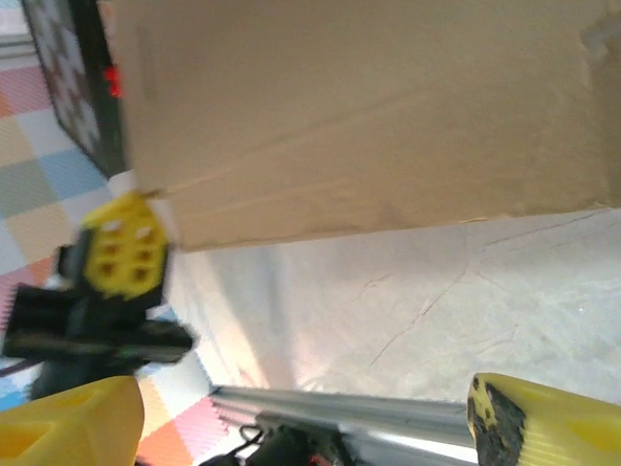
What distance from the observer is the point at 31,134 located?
2.365 ft

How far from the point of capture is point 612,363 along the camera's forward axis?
18.4 cm

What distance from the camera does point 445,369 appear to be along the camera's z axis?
10.30 inches

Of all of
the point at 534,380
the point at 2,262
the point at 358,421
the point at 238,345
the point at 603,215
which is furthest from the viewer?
the point at 2,262

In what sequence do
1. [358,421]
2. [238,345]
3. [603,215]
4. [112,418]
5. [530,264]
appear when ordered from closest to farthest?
[112,418] < [603,215] < [530,264] < [358,421] < [238,345]

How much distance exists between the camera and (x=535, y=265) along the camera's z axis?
0.630 feet

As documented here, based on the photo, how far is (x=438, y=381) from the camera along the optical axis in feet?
0.891

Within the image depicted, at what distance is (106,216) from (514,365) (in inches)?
9.45

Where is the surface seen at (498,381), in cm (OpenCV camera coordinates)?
(3.8, 3.0, 8.4)

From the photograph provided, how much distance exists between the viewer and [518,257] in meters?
0.197

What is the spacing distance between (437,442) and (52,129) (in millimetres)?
800

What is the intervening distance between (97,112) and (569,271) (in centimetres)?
48.2

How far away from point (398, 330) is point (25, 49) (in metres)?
0.840

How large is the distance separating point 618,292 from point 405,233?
104 mm

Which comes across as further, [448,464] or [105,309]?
[448,464]

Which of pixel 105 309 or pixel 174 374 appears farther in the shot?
pixel 174 374

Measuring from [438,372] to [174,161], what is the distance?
208 millimetres

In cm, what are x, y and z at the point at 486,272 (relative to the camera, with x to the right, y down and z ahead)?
(9.0, 2.1, 21.3)

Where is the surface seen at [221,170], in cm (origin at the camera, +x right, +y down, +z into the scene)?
(-4.3, -3.0, 19.8)

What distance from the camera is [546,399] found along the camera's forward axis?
76 mm

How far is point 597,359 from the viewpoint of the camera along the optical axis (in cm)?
18.8

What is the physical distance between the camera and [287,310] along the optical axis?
38.9 centimetres

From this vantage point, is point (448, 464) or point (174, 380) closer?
point (448, 464)
